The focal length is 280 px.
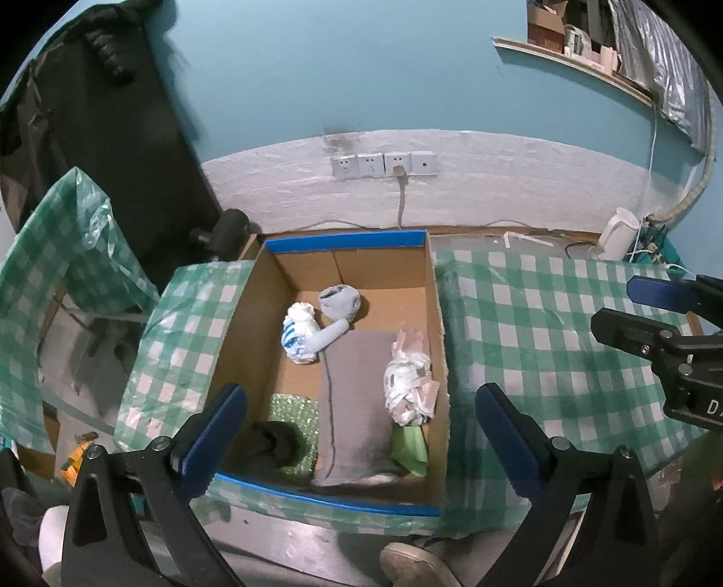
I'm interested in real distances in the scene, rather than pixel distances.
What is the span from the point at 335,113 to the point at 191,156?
1.782 feet

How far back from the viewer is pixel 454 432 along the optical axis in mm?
284

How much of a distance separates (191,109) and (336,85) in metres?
0.507

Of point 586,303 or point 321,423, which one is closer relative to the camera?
point 321,423

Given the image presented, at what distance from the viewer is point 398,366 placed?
272 millimetres

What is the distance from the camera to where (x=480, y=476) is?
0.240 metres

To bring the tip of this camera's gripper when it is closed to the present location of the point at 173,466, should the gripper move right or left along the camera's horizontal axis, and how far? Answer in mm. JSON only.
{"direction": "left", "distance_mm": 53}

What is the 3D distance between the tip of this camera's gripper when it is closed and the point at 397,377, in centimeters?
14.4

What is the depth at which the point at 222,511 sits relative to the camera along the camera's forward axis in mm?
551

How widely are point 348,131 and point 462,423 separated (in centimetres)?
82.1

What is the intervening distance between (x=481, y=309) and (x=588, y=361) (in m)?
0.202

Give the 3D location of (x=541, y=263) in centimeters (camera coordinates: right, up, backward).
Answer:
(31.2, 7.0, -39.9)

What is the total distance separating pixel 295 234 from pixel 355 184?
347 mm

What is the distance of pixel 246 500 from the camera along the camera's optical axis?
25.6cm

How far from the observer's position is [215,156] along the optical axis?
2.644 feet

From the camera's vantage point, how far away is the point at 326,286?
43.8 cm

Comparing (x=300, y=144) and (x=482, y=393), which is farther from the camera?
(x=300, y=144)

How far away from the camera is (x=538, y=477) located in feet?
0.174

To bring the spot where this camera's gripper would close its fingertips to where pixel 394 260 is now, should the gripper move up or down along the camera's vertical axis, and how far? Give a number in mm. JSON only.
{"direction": "up", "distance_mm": 95}

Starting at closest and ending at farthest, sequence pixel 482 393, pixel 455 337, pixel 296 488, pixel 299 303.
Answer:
pixel 482 393, pixel 296 488, pixel 455 337, pixel 299 303

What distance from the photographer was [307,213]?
1.011m

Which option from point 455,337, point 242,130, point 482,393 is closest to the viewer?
point 482,393

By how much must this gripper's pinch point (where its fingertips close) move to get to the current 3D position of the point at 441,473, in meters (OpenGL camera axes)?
(0.066, -0.103, -0.057)

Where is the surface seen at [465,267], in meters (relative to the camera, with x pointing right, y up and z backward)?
(0.165, 0.057, -0.408)

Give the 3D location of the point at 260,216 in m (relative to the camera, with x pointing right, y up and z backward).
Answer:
(-0.403, 0.354, -1.031)

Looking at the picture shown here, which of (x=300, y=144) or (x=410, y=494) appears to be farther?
(x=300, y=144)

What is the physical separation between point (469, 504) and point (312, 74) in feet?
3.183
